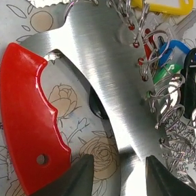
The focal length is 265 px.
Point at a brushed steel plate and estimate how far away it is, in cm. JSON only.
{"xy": [109, 76], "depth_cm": 15.0}
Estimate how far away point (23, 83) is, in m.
0.13
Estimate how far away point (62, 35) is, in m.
0.14
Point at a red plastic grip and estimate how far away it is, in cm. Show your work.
Location: (28, 116)
Endpoints: (2, 123), (56, 109)
Apparent size = sqrt((56 - 2)^2 + (123 - 109)^2) = 56 px
Physical size: about 2.7 cm
Distance from the camera = focal length * physical size / apparent size = 265 * 2.7 / 56 = 12.8 cm
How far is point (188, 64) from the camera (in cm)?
17.0
